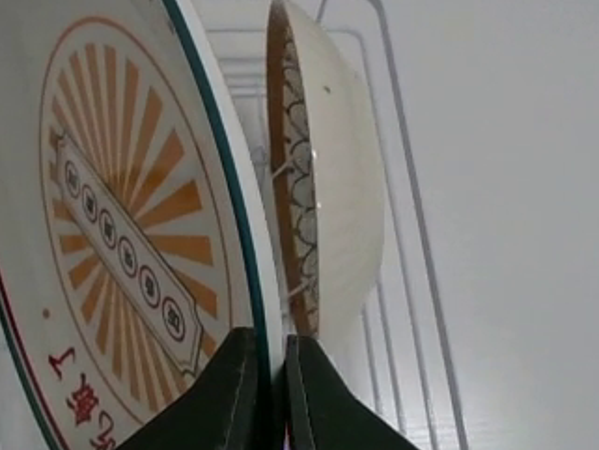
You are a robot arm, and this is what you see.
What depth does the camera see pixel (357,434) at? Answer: 91 mm
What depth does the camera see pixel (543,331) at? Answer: 534 mm
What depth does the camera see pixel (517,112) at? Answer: 592 mm
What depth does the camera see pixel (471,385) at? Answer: 510 mm
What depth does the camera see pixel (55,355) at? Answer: 249 mm
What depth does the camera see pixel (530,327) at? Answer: 534 mm
